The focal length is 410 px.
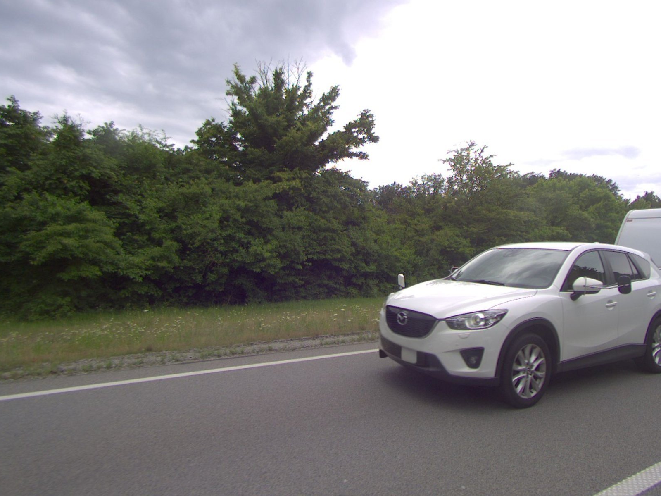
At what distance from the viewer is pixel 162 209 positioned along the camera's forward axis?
1570 centimetres

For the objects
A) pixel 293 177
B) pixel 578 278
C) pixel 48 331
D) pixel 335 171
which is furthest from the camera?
pixel 335 171

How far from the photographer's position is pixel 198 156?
760 inches

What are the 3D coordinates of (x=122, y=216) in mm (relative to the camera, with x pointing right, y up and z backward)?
(-7400, 1065, -14893)

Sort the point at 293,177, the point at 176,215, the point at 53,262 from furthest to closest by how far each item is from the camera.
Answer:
the point at 293,177 → the point at 176,215 → the point at 53,262

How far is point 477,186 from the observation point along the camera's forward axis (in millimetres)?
27111

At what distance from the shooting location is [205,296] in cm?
1591

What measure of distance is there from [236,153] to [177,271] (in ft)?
25.1

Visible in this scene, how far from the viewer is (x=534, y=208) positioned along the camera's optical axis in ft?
90.6

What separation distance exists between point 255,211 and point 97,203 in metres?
5.69

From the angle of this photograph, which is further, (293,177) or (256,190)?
(293,177)

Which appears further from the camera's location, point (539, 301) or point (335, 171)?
point (335, 171)

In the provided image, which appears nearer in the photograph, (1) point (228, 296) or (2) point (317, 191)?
(1) point (228, 296)

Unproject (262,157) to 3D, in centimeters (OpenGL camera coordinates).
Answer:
(-317, 411, -1936)

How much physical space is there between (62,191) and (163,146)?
5.83m

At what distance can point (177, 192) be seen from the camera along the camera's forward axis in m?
15.4

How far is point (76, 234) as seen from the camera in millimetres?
11867

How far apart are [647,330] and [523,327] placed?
1876 millimetres

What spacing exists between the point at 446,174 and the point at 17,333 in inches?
939

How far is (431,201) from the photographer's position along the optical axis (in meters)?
25.7

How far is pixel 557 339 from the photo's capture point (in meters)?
4.45

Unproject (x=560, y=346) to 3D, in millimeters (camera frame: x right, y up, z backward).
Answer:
(2557, -1055, -4403)

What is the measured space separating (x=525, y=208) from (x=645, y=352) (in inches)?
946
